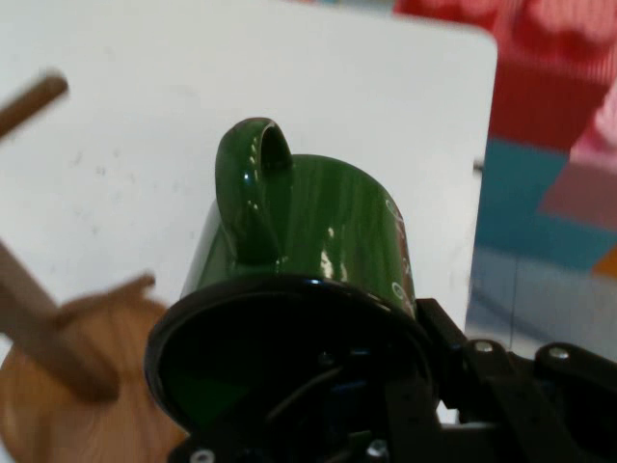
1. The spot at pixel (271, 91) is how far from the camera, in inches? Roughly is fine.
24 inches
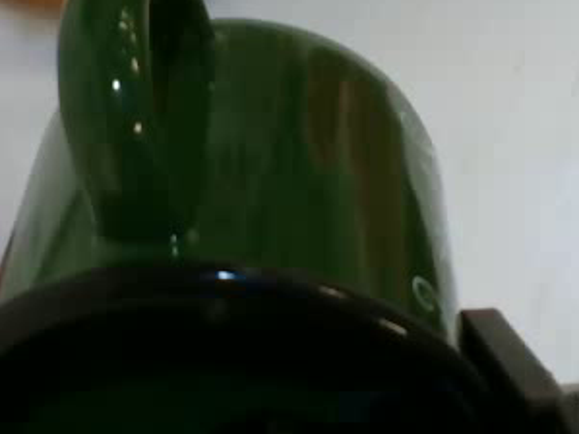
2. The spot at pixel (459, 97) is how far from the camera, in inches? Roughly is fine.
16 inches
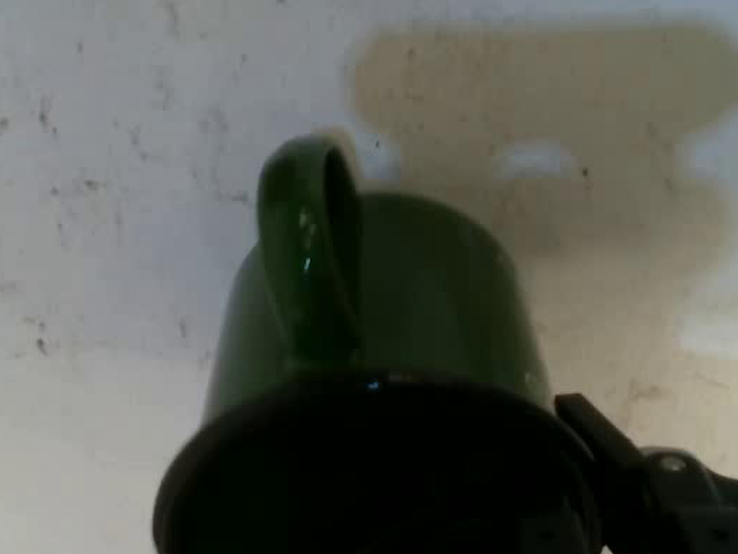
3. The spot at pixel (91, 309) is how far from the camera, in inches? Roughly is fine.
10 inches
